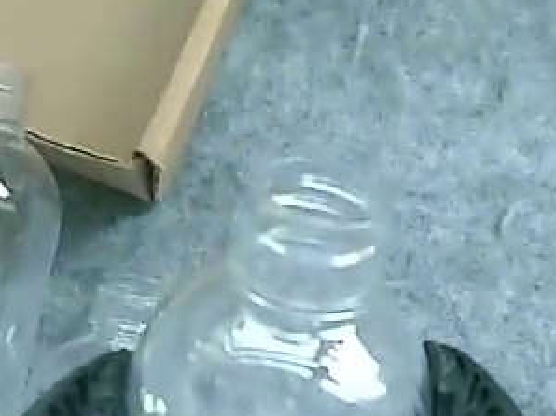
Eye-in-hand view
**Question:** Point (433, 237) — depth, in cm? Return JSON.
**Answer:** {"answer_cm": 23.1}

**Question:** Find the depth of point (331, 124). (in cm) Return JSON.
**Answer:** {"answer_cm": 23.7}

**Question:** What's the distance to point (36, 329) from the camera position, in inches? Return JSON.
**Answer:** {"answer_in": 8.6}

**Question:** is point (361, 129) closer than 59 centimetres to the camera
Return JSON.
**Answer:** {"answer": true}

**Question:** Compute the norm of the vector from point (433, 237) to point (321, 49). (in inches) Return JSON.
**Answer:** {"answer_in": 2.5}

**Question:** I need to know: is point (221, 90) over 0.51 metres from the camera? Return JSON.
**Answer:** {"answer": false}

